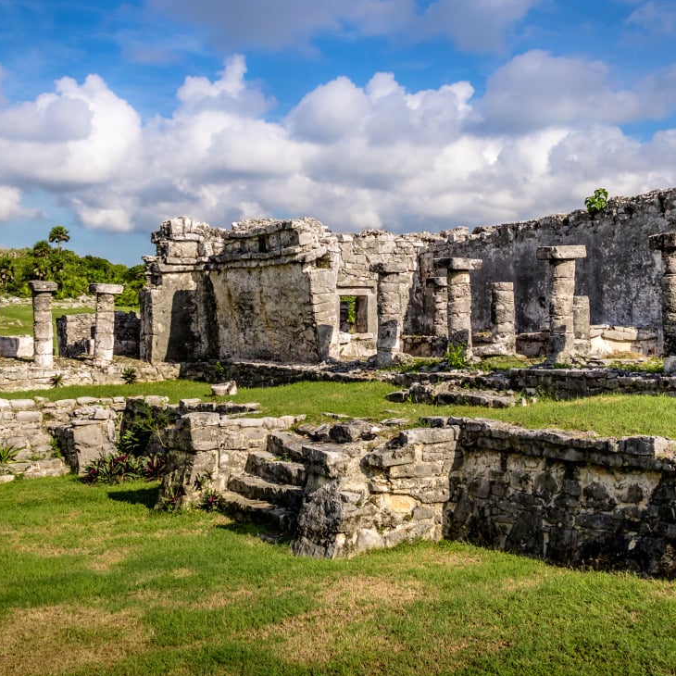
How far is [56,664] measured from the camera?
5.90 meters

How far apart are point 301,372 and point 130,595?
12.5 metres

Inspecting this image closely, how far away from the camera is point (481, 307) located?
27.5 meters

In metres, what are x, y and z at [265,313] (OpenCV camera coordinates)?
(-2.19, -0.74, 22.92)

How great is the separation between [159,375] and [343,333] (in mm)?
5961

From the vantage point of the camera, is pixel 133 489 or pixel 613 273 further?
pixel 613 273

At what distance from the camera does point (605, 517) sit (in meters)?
7.53

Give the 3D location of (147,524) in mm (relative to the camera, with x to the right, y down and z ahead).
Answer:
(-2537, 2489, 10114)

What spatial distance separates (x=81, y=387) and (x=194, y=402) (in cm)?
635

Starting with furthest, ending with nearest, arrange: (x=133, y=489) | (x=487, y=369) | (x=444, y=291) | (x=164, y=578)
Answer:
(x=444, y=291), (x=487, y=369), (x=133, y=489), (x=164, y=578)

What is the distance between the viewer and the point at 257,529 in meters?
9.31

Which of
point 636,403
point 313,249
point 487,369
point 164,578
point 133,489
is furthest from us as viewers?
point 313,249

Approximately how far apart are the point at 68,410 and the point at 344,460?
1110 cm

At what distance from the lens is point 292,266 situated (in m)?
21.4

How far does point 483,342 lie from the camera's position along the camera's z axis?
22465mm

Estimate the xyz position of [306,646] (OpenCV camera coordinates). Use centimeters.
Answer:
(-25, 244, 595)

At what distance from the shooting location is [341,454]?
8532 mm

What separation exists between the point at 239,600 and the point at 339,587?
949 millimetres

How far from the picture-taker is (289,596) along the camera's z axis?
274 inches

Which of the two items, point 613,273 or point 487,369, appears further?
point 613,273

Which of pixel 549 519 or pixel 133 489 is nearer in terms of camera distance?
pixel 549 519

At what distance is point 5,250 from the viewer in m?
71.5

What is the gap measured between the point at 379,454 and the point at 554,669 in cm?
366
